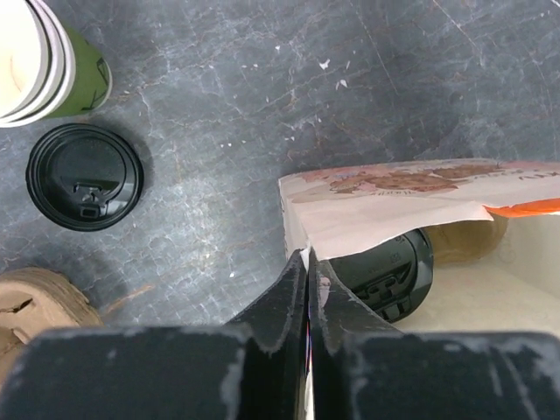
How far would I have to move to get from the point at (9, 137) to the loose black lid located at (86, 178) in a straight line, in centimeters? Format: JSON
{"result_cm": 8.0}
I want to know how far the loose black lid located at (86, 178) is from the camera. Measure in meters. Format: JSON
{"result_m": 0.354}
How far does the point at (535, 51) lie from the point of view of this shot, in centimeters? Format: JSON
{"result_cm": 36.3}
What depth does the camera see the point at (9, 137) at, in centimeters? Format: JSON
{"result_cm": 36.1}
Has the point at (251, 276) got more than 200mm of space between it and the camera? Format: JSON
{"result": true}
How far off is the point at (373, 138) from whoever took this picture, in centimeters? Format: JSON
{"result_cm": 37.4}
